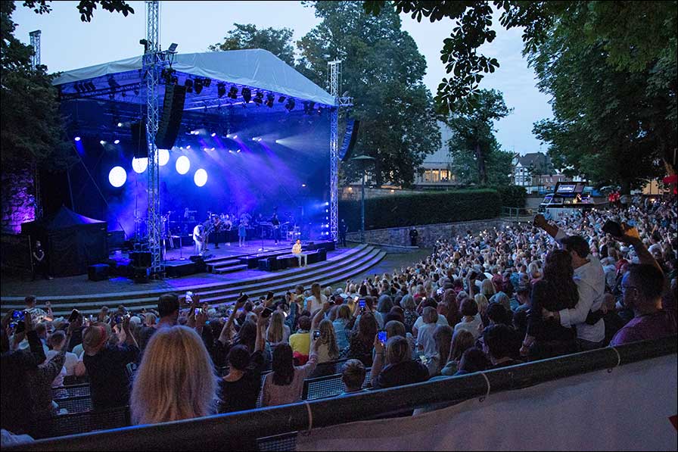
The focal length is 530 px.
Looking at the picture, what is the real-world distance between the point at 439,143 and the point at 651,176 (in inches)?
490

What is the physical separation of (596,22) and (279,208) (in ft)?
75.0

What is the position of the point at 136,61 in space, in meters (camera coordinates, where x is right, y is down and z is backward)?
(-5.92, -4.80, -15.41)

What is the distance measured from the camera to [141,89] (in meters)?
17.5

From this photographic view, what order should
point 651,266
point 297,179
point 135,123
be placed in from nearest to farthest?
1. point 651,266
2. point 135,123
3. point 297,179

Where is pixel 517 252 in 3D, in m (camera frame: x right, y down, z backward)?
(4.02, 0.60, -11.84)

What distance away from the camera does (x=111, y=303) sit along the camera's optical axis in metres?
13.5

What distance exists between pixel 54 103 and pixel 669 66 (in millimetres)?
19184

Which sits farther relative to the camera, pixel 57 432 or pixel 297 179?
pixel 297 179

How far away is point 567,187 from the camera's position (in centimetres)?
3259

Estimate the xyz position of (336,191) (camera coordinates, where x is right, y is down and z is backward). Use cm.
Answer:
(-12, -154, -2338)

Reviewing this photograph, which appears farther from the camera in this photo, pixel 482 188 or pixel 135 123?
pixel 482 188

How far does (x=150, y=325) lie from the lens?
628cm

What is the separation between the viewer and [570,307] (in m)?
3.37

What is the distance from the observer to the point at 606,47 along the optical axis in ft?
18.4

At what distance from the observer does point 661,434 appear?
5.53 ft

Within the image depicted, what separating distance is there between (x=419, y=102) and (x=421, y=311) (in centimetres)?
2674

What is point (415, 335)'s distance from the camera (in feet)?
19.6

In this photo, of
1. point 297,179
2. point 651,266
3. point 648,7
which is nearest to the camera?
point 651,266

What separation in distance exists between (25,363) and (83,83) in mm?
17073

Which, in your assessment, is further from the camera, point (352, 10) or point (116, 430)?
point (352, 10)

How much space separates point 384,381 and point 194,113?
21.6 metres

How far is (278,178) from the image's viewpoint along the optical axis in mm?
27109
